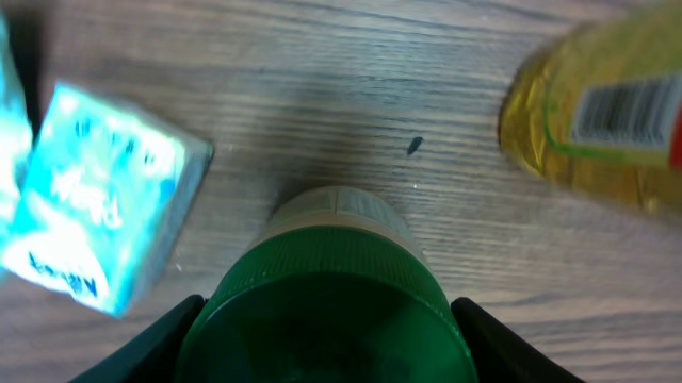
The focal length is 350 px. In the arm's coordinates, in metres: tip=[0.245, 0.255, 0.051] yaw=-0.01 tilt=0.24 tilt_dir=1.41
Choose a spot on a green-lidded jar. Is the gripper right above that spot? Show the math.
Green-lidded jar: at (325, 312)
Going straight down, the gripper lands at: (333, 242)
Error right in the image ≈ -0.003 m
Error up in the image ≈ 0.018 m (as if seen from straight overhead; perspective puts the point's pixel below the landing spot)
Image right, in the arm's axes = (cos(yaw), sin(yaw)) = (cos(-0.01), sin(-0.01)) = (1.000, -0.010)
Image up, in the arm's axes = (-sin(yaw), cos(yaw)) = (0.010, 1.000)
Move = error right × image right + error up × image up = -0.003 × (1.000, -0.010) + 0.018 × (0.010, 1.000) = (-0.003, 0.018) m
New position = tip + move = (0.245, 0.255) + (-0.003, 0.018) = (0.242, 0.273) m
Distance to move = √((-0.003)² + 0.018²) = 0.018 m
Lined up (within 0.02 m)? 0.018 < 0.02, so yes
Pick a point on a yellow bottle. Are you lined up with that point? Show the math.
Yellow bottle: at (590, 120)
Going straight down, the gripper lands at: (333, 242)
Error right in the image ≈ 0.070 m
Error up in the image ≈ 0.054 m
Image right, in the arm's axes = (cos(yaw), sin(yaw)) = (cos(-0.01), sin(-0.01)) = (1.000, -0.010)
Image up, in the arm's axes = (-sin(yaw), cos(yaw)) = (0.010, 1.000)
Move = error right × image right + error up × image up = 0.070 × (1.000, -0.010) + 0.054 × (0.010, 1.000) = (0.071, 0.053) m
New position = tip + move = (0.245, 0.255) + (0.071, 0.053) = (0.316, 0.308) m
Distance to move = √(0.071² + 0.053²) = 0.089 m
Lined up (within 0.02 m)? 0.089 ≥ 0.02, so no
